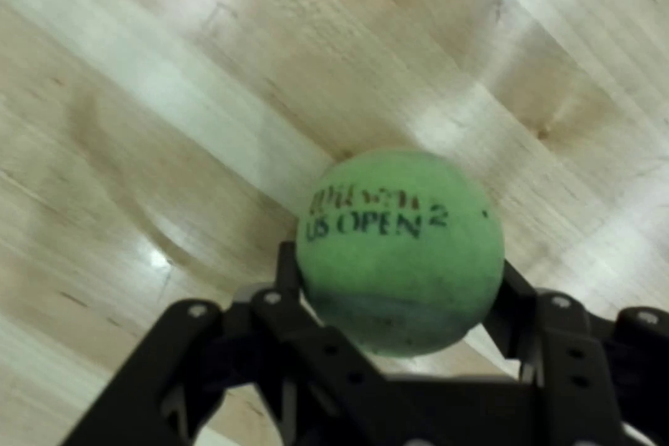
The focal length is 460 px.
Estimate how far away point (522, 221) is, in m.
0.18
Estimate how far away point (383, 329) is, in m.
0.12
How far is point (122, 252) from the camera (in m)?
0.18
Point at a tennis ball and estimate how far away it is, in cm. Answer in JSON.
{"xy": [399, 247], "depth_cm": 11.5}
